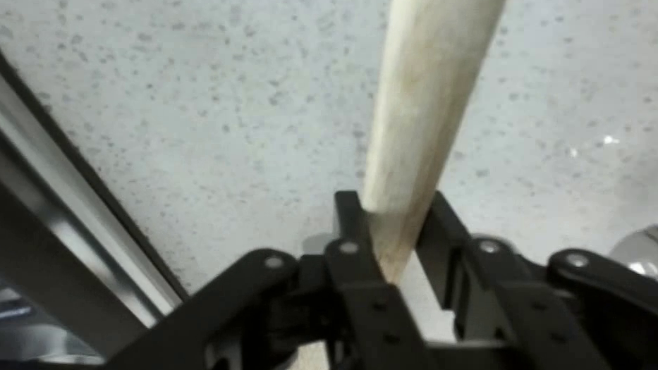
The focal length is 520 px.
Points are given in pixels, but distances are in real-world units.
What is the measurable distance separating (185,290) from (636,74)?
209mm

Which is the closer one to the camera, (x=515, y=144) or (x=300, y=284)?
(x=300, y=284)

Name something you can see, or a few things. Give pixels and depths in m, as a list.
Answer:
- cooktop (47, 216): 0.169 m

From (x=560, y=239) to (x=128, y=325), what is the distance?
0.190 m

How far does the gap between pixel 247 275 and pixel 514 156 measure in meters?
0.116

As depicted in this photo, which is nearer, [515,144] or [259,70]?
[259,70]

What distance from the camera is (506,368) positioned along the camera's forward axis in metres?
0.092

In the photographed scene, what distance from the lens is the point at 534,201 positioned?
210mm

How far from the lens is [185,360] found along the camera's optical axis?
0.089m

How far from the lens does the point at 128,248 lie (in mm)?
210

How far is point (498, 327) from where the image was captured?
0.326ft

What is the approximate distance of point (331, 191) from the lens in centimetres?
19.9

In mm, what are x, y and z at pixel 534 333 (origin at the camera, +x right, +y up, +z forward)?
(35, -25, 92)

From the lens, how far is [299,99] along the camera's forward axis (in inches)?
6.36

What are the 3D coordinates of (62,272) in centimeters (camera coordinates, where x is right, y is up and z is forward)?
(-9.5, -3.1, 17.9)

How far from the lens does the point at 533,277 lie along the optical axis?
0.117 m

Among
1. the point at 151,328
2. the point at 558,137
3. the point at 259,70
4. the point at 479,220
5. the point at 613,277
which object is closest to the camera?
the point at 151,328

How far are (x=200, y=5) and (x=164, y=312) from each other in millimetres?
161
